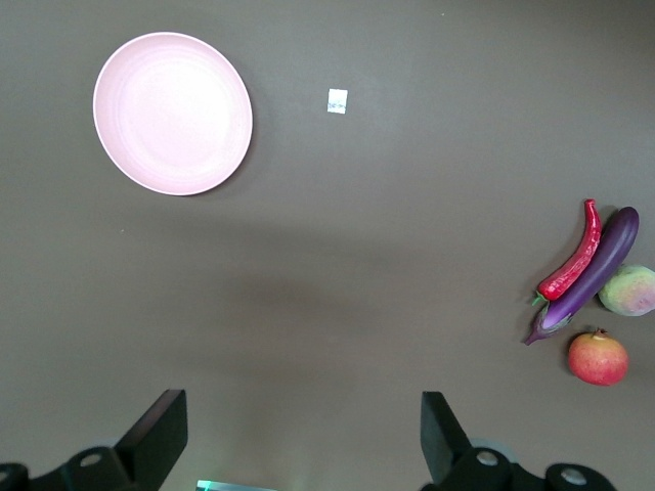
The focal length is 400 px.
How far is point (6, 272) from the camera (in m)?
0.568
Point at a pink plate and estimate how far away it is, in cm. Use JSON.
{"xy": [172, 114], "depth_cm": 52.4}
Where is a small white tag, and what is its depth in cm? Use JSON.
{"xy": [338, 100], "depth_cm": 53.2}
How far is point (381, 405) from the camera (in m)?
0.649
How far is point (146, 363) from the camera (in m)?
0.612
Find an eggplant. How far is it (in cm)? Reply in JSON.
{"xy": [593, 275], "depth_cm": 56.9}
